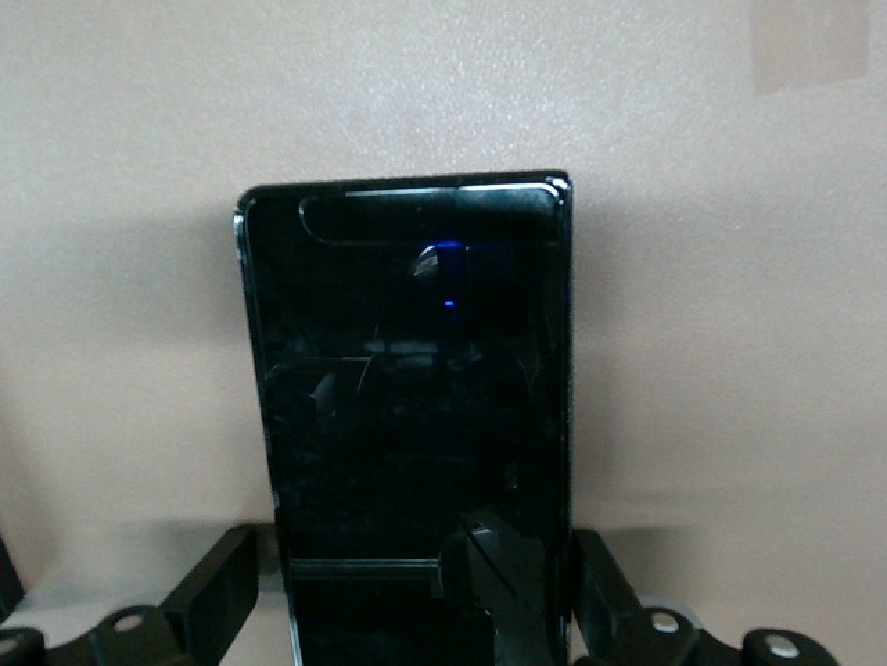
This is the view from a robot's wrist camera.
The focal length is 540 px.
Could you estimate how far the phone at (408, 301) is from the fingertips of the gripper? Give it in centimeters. about 8.8 cm
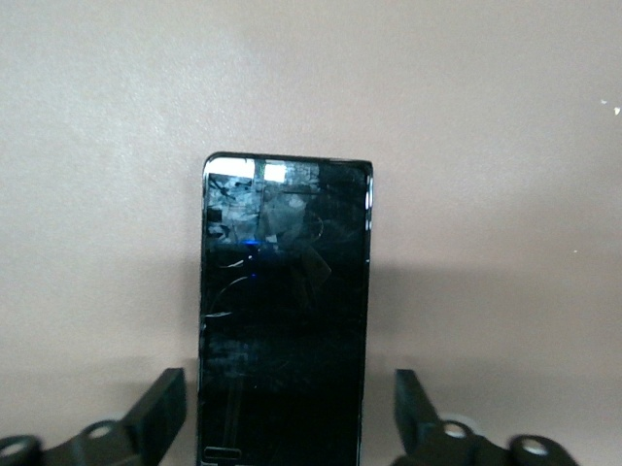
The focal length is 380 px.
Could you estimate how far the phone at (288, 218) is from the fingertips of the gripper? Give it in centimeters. about 7.2 cm
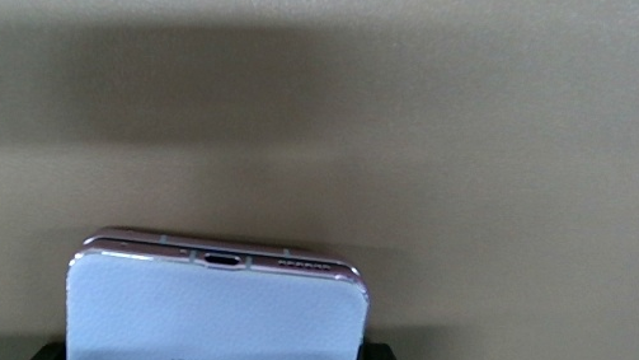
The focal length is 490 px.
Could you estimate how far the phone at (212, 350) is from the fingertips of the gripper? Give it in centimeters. about 4.1 cm
